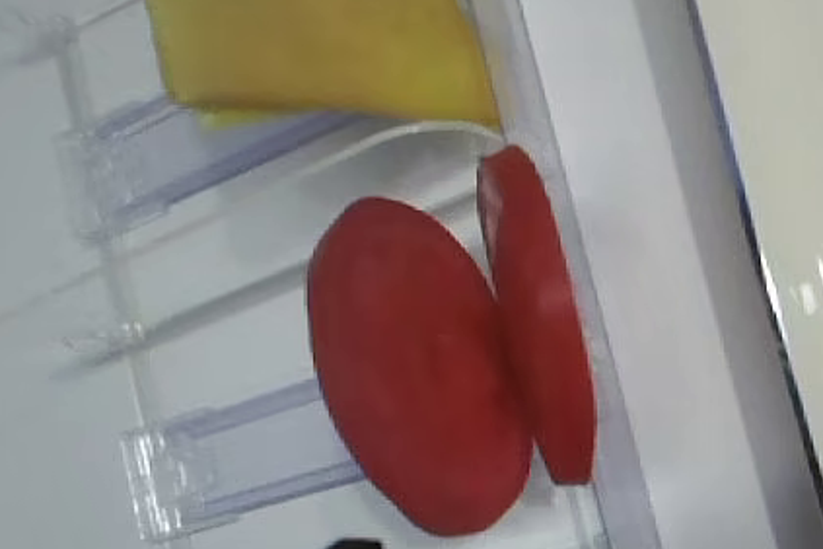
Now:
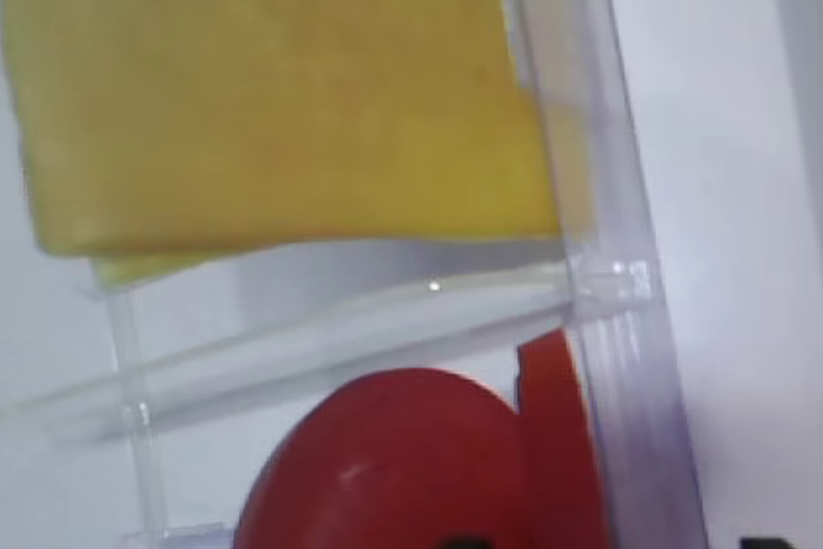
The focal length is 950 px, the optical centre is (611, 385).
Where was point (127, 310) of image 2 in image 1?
[124, 247]
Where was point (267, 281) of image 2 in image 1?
[253, 203]
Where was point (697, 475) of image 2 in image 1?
[598, 285]
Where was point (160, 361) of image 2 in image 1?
[157, 283]
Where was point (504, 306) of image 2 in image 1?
[449, 191]
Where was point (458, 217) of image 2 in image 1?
[425, 99]
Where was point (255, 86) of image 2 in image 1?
[292, 5]
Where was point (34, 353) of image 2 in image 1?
[31, 299]
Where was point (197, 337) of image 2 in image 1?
[191, 258]
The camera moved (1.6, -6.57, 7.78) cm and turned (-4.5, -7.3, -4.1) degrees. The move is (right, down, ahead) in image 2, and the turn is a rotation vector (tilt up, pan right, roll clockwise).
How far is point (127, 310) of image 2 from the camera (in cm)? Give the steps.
Same point in image 1: (124, 247)
Lens distortion: small
With the camera's turn undone = (124, 247) rotated by (4.5, 7.3, 4.1) degrees = (275, 150)
Parallax in y = 150 - 310 = -160 px
Pixels from centre = 150 - 385 = -235 px
Depth = (focal length * move down - pixels from centre * move ahead) / parallax = (950 * (-6.57) - (-235) * 7.78) / (-160) = (-6241.5 - (-1828.3)) / (-160) = -4413.2 / (-160) = 27.6 cm
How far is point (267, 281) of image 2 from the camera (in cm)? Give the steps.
Same point in image 1: (253, 203)
Lens distortion: small
With the camera's turn undone = (253, 203) rotated by (4.5, 7.3, 4.1) degrees = (396, 112)
Parallax in y = 112 - 281 = -169 px
Pixels from centre = 112 - 385 = -273 px
Depth = (focal length * move down - pixels from centre * move ahead) / parallax = (950 * (-6.57) - (-273) * 7.78) / (-169) = (-6241.5 - (-2123.94)) / (-169) = -4117.56 / (-169) = 24.4 cm
